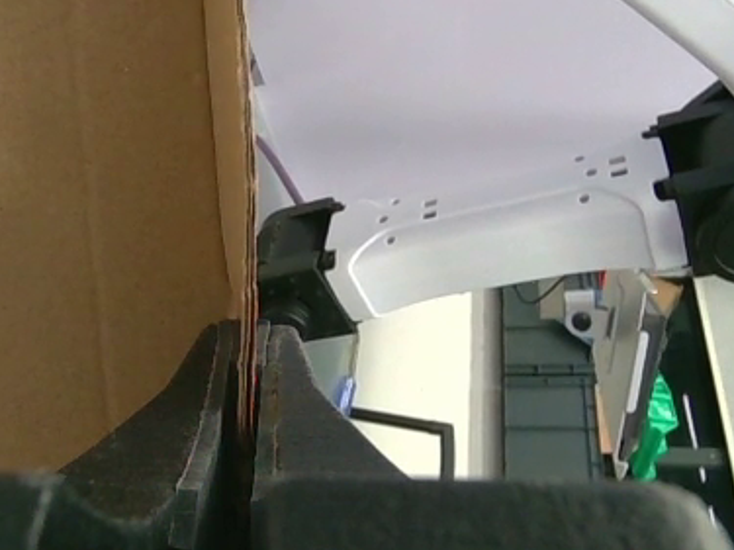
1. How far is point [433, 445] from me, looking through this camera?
Approximately 168.2 cm
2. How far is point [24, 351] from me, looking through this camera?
Approximately 14.1 cm
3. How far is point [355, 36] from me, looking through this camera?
Approximately 71.3 cm
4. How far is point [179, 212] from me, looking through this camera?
Approximately 14.6 cm
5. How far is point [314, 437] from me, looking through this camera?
Approximately 8.9 cm
